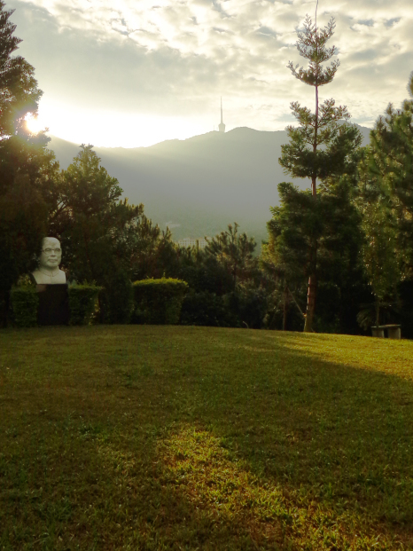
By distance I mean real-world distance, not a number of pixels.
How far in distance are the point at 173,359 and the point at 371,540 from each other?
5.30 m

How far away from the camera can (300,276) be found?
20581mm

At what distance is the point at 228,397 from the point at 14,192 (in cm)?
1079

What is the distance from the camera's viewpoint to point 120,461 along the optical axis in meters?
3.64

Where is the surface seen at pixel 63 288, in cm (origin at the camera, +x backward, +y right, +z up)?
(-1390, -400, -35)

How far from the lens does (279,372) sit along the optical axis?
7010 millimetres

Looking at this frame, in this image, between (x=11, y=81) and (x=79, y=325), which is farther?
(x=11, y=81)

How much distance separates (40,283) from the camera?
13.7 metres

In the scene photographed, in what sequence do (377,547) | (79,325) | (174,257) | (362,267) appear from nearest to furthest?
(377,547) < (79,325) < (362,267) < (174,257)

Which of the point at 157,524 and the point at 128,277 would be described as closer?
the point at 157,524

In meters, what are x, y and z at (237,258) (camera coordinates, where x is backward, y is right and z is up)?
(-33.31, 1.98, 1.18)

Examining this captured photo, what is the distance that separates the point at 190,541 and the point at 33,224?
1253 cm

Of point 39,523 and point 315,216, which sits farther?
point 315,216

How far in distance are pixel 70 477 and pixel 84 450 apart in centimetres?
48

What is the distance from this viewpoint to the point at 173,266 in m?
27.0

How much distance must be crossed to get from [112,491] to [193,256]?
28.8m

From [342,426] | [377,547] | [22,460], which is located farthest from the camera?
[342,426]

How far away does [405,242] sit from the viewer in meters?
16.2

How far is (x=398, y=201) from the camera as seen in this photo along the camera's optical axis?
16.2 m

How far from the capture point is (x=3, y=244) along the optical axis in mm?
13013

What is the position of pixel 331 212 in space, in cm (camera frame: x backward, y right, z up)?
(-1850, 457, 234)

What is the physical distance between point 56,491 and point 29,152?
618 inches

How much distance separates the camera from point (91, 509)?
2.94 meters
